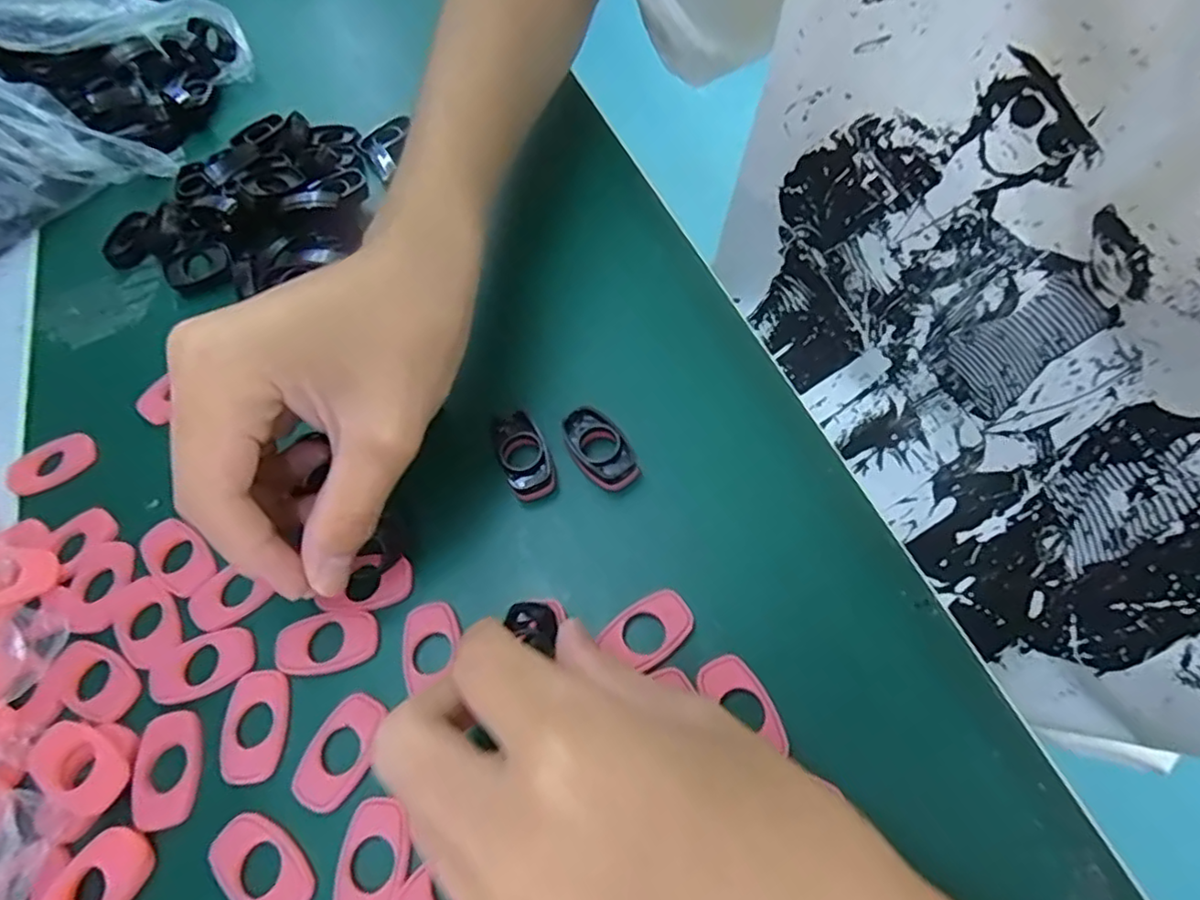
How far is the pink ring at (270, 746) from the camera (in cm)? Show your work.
Edges: (265, 670), (245, 785)
True span ≈ 3.6 cm
Span in pixels = sqrt((265 - 245)^2 + (785 - 670)^2) = 117 px
Focal length ≈ 650 px
Distance from the camera = focal length * true span / span in pixels = 650 * 3.6 / 117 = 20.0 cm
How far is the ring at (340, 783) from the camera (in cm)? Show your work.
Edges: (374, 698), (306, 808)
True span ≈ 3.9 cm
Span in pixels = sqrt((374 - 306)^2 + (808 - 698)^2) = 129 px
Distance from the camera = focal length * true span / span in pixels = 650 * 3.9 / 129 = 19.7 cm
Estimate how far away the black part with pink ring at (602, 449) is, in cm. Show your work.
Edges: (570, 412), (631, 484)
True span ≈ 3.4 cm
Span in pixels = sqrt((631 - 570)^2 + (484 - 412)^2) = 94 px
Distance from the camera = focal length * true span / span in pixels = 650 * 3.4 / 94 = 23.5 cm
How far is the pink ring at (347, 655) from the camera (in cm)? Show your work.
Edges: (275, 650), (379, 637)
True span ≈ 3.4 cm
Span in pixels = sqrt((379 - 275)^2 + (650 - 637)^2) = 105 px
Distance from the camera = focal length * true span / span in pixels = 650 * 3.4 / 105 = 21.0 cm
